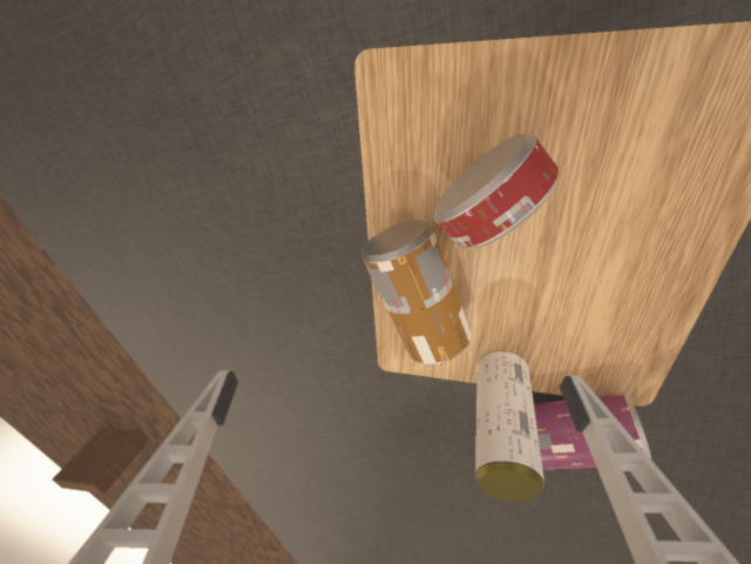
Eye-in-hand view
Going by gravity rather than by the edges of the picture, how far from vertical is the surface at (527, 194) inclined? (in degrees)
58
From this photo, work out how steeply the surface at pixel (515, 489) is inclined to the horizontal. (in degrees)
0
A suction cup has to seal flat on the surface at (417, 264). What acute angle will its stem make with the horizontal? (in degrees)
56
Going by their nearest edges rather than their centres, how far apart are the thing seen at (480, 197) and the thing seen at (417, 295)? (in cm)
1.4
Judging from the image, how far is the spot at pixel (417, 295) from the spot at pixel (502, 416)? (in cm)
13.4
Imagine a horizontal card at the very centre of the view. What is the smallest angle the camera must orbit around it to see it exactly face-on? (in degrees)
36
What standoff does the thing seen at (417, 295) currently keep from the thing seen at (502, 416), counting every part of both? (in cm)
4.8
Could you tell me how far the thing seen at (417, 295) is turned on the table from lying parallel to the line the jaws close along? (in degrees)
66
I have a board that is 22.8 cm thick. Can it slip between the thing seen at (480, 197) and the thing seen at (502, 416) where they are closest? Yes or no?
no
